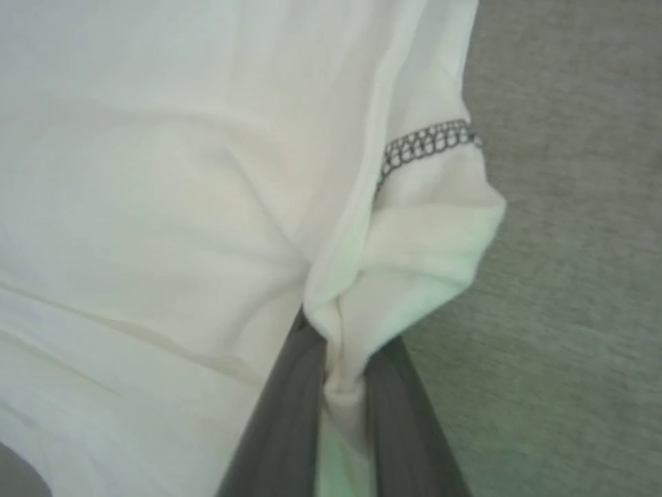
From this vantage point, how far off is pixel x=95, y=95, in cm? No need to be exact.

The camera is 13 cm from pixel x=95, y=95.

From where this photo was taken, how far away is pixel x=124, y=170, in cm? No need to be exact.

It's roughly 13 cm from the lens.

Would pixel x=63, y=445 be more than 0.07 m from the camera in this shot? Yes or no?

Yes

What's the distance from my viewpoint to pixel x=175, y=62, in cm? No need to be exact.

Maybe 12 cm.

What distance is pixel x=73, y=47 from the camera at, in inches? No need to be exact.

Pixel x=73, y=47 sits about 5 in away.

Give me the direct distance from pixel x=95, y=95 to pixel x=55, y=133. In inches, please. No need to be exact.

Somewhere around 1 in.

